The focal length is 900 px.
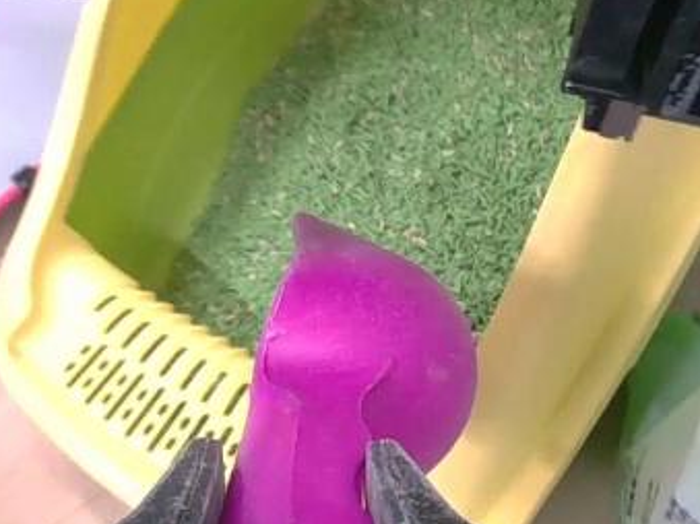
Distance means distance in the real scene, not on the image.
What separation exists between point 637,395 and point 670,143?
92mm

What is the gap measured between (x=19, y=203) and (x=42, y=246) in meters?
0.170

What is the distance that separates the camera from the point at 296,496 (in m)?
0.123

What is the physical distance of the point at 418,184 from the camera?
453mm

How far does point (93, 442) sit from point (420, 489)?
276 mm

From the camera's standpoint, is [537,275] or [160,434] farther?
[160,434]

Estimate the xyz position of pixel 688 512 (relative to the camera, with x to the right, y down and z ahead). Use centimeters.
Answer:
(9.0, 6.7, 23.7)

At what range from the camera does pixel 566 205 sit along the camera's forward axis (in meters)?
0.286

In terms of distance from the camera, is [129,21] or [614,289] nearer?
[614,289]

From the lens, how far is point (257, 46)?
0.506 meters

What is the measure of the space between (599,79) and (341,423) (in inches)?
3.30

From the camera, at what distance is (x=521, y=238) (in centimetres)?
41.7

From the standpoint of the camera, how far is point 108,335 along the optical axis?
382mm

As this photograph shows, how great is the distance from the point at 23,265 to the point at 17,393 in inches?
2.26

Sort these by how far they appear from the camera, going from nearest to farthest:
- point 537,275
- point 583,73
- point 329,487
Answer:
1. point 329,487
2. point 583,73
3. point 537,275

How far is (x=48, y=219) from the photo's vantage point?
1.311ft

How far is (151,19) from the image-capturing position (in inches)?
17.42

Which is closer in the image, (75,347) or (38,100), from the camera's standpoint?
(75,347)

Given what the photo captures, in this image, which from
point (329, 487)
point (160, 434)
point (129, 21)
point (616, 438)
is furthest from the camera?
point (129, 21)

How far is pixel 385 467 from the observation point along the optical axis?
0.412ft

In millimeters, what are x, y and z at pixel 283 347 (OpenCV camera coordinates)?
(-12, 16, 165)

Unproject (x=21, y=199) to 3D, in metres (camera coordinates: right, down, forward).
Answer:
(-0.204, -0.038, 0.553)

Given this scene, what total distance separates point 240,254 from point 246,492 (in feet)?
1.148
